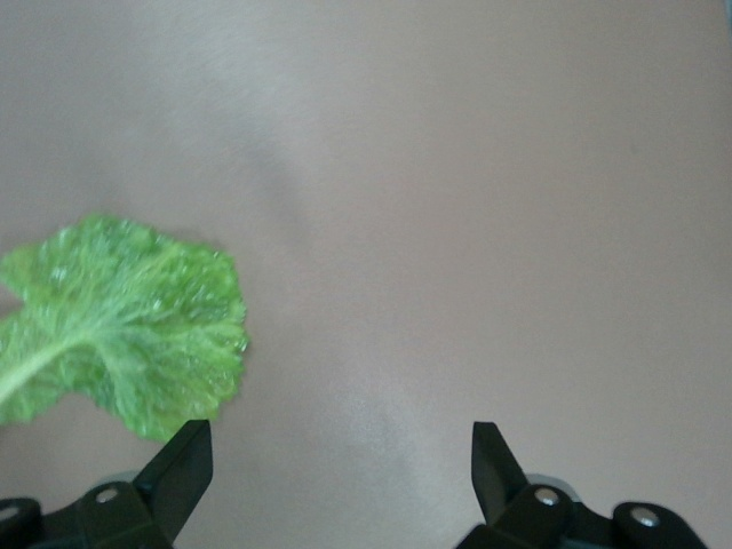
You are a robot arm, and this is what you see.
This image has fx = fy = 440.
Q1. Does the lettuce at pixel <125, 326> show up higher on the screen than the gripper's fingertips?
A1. Yes

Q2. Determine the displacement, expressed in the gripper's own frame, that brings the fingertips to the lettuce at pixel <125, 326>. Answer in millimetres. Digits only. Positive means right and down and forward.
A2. [-119, -31, 72]

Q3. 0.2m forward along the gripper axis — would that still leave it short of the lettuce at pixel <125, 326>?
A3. No

